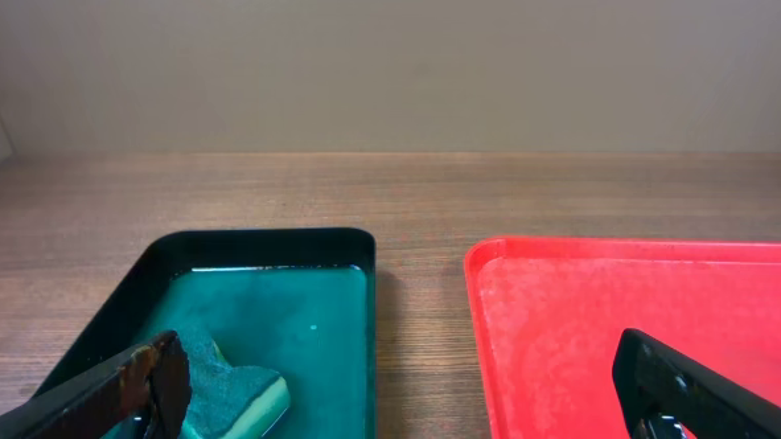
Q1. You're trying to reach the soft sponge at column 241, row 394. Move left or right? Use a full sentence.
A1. To center on the soft sponge at column 241, row 394, the arm must translate left.

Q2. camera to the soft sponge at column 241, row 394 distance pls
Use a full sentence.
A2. The soft sponge at column 241, row 394 appears at a camera distance of 23.9 cm.

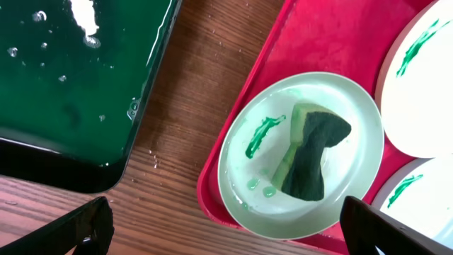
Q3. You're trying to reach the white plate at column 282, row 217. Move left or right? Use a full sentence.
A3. To center on the white plate at column 282, row 217, the arm must translate right.

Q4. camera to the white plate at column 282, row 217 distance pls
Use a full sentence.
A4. The white plate at column 282, row 217 appears at a camera distance of 26.8 cm.

